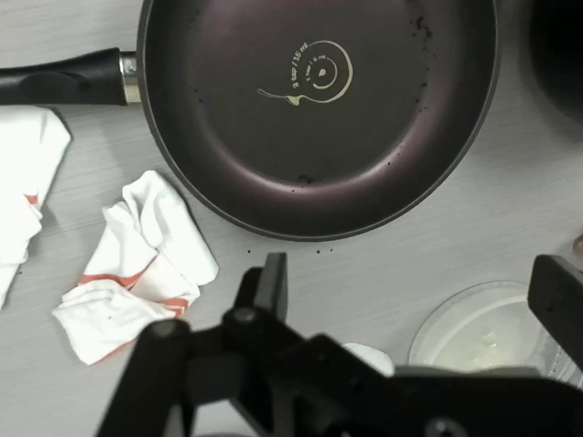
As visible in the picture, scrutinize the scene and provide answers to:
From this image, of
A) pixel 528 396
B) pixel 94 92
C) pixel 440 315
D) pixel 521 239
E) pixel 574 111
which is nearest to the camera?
pixel 528 396

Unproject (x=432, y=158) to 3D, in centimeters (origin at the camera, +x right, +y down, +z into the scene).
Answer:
(14.8, -6.3, 45.8)

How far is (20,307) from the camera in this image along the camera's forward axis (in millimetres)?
476

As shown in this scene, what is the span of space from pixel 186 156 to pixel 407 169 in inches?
8.93

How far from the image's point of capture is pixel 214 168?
1.419ft

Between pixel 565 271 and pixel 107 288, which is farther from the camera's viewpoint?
pixel 107 288

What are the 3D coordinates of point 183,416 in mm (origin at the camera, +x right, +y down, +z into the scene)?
(-22, 40, 93)

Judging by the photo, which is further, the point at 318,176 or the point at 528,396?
the point at 318,176

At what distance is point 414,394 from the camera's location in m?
0.080

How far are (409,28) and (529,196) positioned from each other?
0.264 m

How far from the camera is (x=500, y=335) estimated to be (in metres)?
0.625

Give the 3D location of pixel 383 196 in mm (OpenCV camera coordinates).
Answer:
(99, -23, 471)

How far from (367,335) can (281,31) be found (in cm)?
39.2

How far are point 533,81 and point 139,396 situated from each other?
1.663 ft

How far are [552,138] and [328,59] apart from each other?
28.7 cm

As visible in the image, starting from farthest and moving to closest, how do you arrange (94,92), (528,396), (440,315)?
(440,315), (94,92), (528,396)

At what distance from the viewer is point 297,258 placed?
513 millimetres

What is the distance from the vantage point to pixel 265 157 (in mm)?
451

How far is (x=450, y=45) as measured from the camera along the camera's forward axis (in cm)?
42.5

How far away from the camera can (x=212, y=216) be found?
0.470 meters

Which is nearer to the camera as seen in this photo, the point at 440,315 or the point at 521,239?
the point at 521,239

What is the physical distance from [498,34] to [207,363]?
399 mm

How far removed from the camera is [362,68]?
42.7 centimetres
